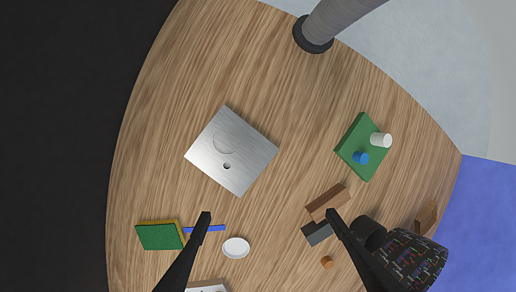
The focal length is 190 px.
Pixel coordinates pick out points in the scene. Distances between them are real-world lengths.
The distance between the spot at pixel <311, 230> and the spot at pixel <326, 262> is 12.9 cm.
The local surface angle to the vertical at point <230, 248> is 90°.
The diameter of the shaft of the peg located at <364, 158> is 2.4 cm.
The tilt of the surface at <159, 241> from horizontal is 0°.
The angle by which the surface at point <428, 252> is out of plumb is 1°.
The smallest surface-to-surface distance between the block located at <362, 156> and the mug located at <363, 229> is 9.6 cm.
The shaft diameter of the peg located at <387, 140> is 2.9 cm.
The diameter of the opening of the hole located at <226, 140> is 4.9 cm.
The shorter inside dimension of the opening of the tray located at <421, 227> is 8.9 cm.
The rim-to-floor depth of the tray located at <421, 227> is 2.7 cm.
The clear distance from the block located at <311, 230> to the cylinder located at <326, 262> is 9.4 cm.
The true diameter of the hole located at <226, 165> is 1.3 cm.
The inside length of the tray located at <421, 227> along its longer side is 10.5 cm.
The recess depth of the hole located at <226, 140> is 0.4 cm.
